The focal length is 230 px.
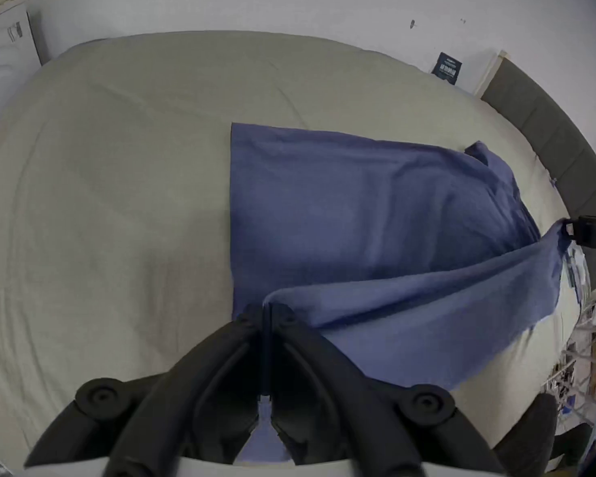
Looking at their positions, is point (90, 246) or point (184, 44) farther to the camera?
point (184, 44)

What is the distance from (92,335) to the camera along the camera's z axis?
0.419 ft

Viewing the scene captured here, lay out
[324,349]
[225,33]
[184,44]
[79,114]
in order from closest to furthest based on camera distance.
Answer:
[324,349] < [79,114] < [184,44] < [225,33]

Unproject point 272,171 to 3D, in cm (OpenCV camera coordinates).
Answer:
(-2.7, -7.3, 24.1)

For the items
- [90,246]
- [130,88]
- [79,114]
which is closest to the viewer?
[90,246]

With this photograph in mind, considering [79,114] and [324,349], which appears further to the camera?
[79,114]

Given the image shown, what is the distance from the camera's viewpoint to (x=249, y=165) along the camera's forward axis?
23.8 centimetres

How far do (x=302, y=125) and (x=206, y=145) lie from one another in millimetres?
139

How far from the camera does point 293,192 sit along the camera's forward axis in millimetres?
234

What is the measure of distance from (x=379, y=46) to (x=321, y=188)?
93.0 centimetres

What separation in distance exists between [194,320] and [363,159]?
264mm

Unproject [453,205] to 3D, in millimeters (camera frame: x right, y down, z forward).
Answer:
(221, -39, 278)

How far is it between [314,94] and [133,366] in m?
0.45

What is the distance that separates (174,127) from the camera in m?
0.24

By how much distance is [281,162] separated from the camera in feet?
0.82

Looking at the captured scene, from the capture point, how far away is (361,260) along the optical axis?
0.21 m

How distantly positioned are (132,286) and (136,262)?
0.02 m

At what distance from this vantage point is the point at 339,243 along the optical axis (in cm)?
21.7

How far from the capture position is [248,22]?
22.16 inches

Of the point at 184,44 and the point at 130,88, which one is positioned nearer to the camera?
the point at 130,88

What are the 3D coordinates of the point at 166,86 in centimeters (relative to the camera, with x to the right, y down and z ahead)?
(-21.8, -25.4, 28.4)

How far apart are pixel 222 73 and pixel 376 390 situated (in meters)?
0.47

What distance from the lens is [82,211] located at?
0.545ft
